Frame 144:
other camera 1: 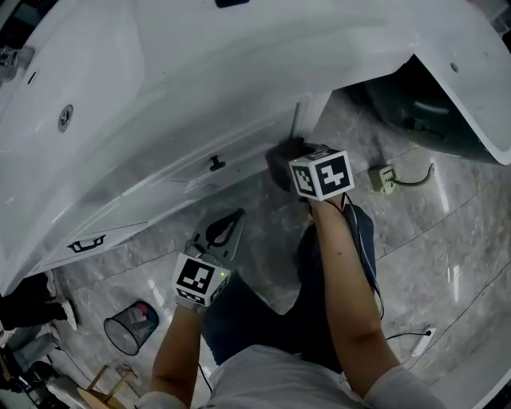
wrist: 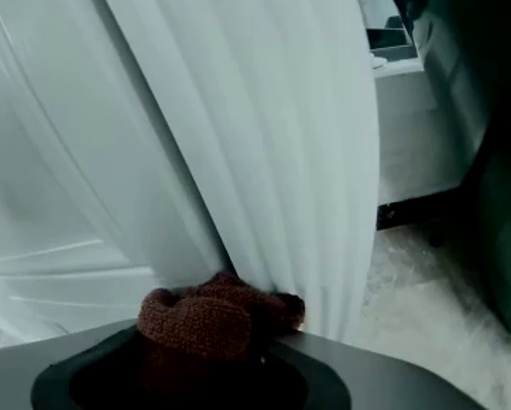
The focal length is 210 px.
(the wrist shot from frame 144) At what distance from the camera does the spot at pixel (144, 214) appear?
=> 0.066 m
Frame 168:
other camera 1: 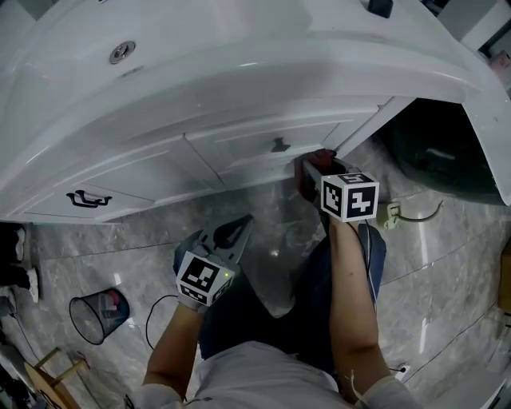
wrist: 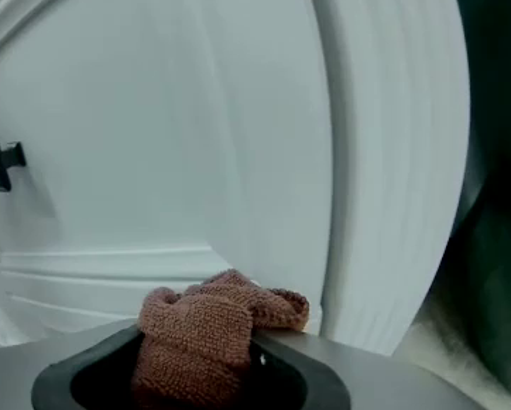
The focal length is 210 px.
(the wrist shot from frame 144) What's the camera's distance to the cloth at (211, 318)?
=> 0.072 m
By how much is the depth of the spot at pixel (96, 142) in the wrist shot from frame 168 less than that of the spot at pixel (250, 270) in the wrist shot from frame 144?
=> 0.032 m
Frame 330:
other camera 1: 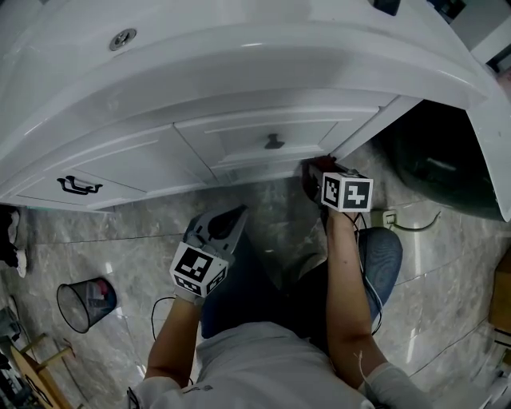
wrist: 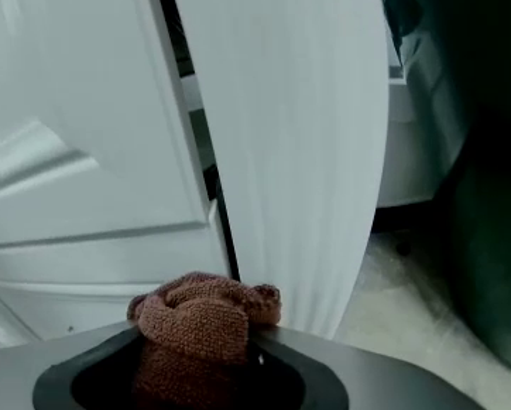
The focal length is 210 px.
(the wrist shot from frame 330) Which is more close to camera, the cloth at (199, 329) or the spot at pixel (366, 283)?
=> the cloth at (199, 329)
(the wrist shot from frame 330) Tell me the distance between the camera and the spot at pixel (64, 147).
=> 0.049 m
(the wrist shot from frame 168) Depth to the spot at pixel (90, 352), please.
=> 0.050 m
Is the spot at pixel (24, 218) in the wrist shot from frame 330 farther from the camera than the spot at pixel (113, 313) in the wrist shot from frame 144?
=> no
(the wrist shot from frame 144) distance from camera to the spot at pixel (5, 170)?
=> 0.056 m
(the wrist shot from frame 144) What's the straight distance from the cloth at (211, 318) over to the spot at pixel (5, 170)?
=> 0.120 m
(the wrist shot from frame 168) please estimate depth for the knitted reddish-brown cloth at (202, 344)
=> 0.067 m
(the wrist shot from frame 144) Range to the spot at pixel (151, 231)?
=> 0.070 m
